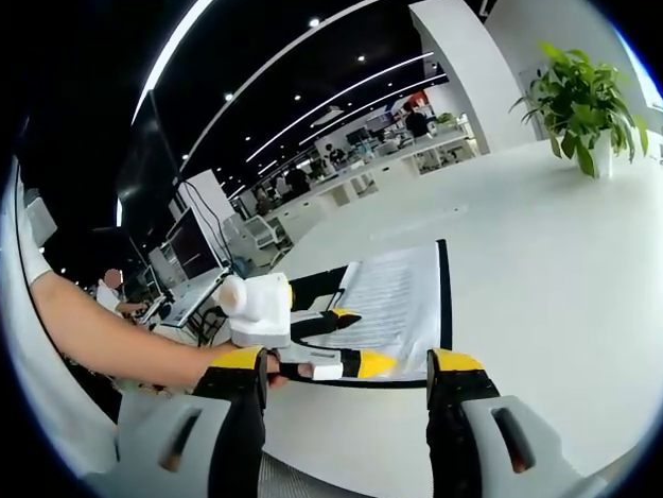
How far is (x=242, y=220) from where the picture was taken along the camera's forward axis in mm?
3802

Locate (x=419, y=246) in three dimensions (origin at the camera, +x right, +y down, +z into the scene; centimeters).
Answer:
(18.3, -0.5, 44.2)

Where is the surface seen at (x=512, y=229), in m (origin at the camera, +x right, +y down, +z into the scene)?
(0.337, -0.039, 0.317)

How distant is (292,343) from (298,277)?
0.441 meters

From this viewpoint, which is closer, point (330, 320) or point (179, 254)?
point (330, 320)

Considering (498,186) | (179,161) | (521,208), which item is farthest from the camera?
(179,161)

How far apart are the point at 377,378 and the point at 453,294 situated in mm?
162

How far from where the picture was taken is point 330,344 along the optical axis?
1.048ft

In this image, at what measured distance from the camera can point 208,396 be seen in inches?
3.23

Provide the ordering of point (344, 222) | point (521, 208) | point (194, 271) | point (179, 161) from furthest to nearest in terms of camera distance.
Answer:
point (179, 161), point (344, 222), point (194, 271), point (521, 208)

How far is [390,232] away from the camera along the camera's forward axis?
1.987 ft

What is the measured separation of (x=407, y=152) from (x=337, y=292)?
2.525 metres

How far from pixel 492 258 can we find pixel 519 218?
145 millimetres

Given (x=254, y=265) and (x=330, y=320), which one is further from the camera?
(x=254, y=265)

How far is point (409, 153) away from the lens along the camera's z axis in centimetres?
225.4

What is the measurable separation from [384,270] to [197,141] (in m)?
4.052

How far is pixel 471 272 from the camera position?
0.302 metres

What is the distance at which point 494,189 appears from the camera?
0.491 m

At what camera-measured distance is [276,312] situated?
20.7 centimetres

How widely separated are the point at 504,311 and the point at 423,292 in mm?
131

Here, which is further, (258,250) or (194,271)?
(258,250)

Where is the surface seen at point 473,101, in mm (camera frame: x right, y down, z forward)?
(1578, -1701, 1745)

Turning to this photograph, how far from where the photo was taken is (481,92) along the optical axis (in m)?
1.644
